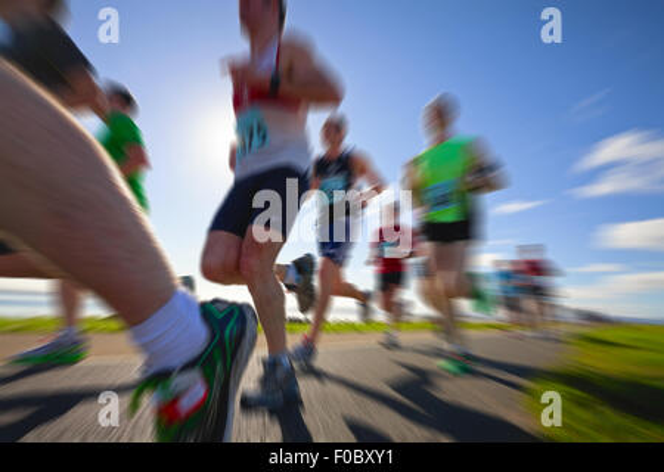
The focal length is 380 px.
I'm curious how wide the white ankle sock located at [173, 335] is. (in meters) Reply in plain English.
Maybe 0.08m.
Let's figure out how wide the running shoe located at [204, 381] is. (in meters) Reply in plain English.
Something like 0.11m.
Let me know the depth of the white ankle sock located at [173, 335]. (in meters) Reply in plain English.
Its depth is about 0.48m.
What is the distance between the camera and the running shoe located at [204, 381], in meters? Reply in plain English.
It's roughly 0.51m from the lens.
